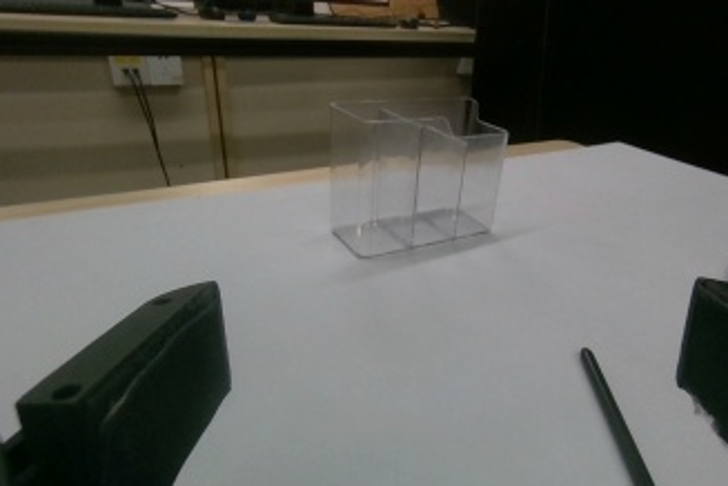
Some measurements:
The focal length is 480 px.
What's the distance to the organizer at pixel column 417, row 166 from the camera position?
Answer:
338 mm
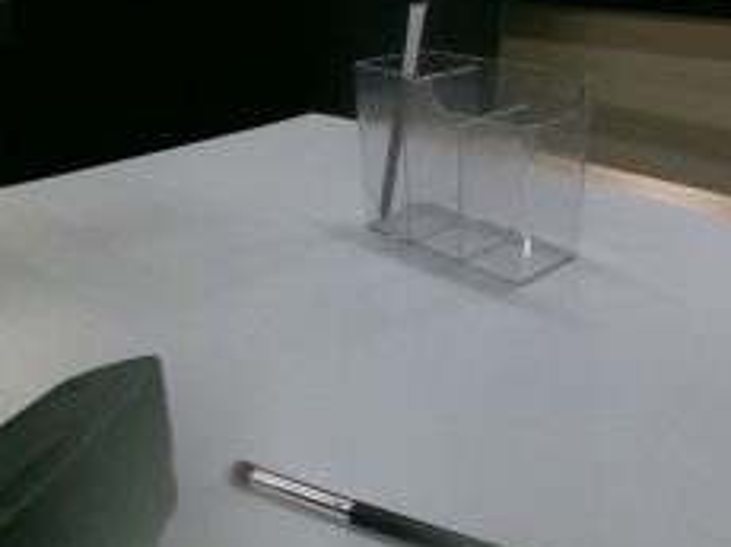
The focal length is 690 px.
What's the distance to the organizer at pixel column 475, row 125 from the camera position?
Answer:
343 mm
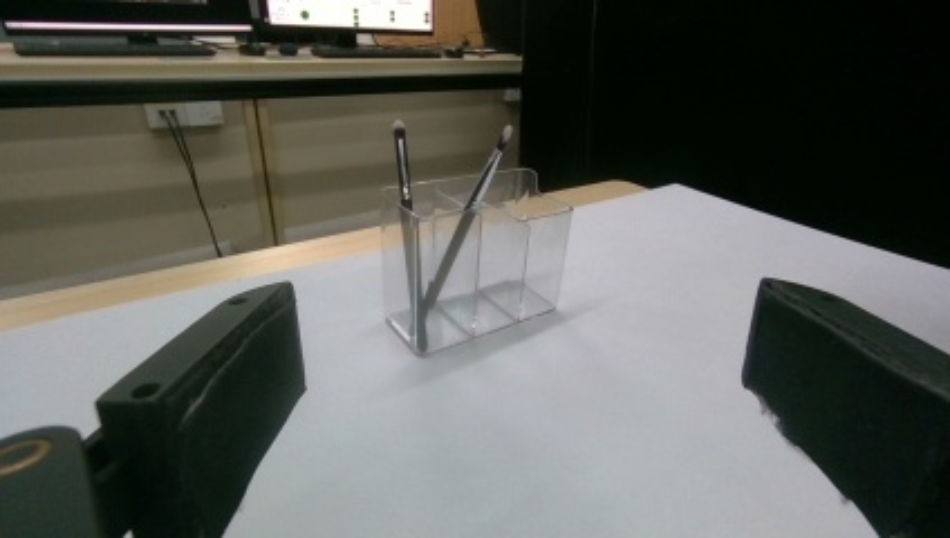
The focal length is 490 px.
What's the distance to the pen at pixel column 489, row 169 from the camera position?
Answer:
291 mm
